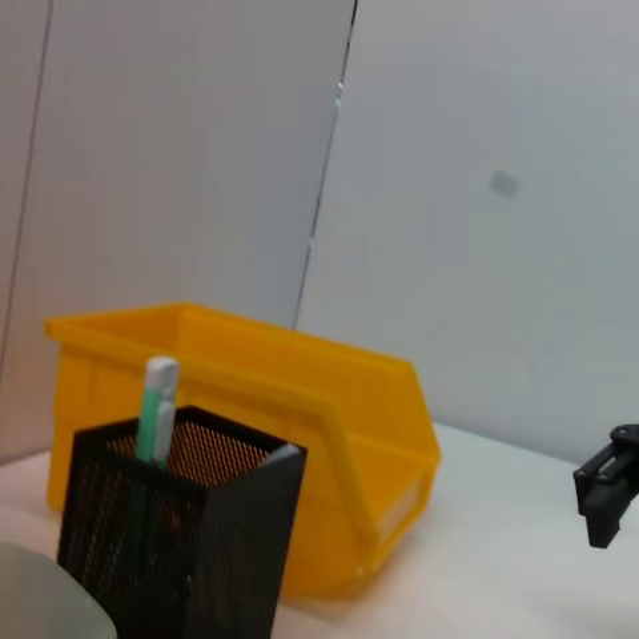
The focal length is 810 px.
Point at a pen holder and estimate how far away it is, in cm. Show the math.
Position in the image: (176, 546)
Edge pixels: (65, 509), (288, 542)
Size in pixels = √((288 - 65)² + (542 - 509)²) = 225 px
Real size ≈ 9.6 cm
Distance from the camera = focal length × real size / size in pixels = 810 × 9.6 / 225 = 34.6 cm
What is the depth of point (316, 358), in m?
0.56
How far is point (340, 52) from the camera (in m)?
0.84
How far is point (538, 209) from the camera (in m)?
0.82
